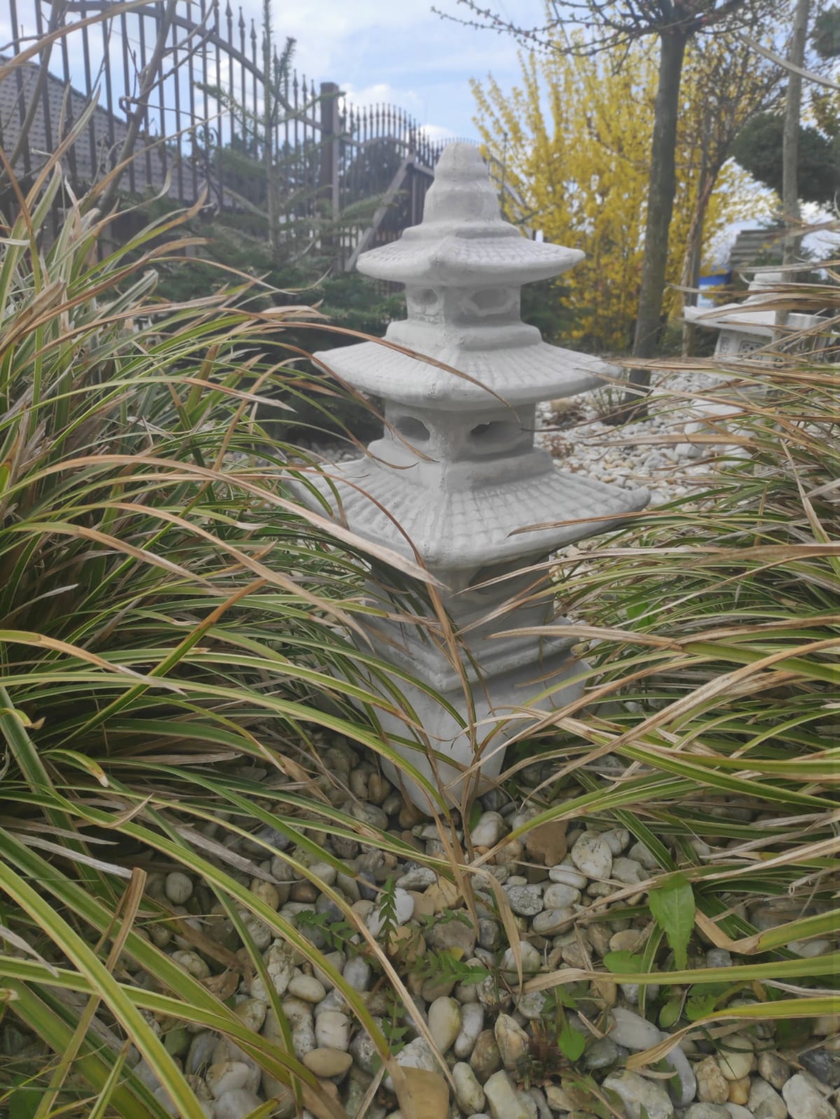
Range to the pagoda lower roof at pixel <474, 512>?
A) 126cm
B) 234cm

A) 126cm

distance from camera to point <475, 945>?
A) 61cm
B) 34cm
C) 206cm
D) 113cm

D) 113cm

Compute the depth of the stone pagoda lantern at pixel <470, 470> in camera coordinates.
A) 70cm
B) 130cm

B) 130cm

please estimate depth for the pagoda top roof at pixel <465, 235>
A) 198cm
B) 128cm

B) 128cm

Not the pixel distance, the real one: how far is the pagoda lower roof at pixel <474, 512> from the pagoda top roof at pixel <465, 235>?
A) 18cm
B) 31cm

B) 31cm

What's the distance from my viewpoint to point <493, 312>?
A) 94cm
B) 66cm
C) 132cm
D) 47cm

C) 132cm

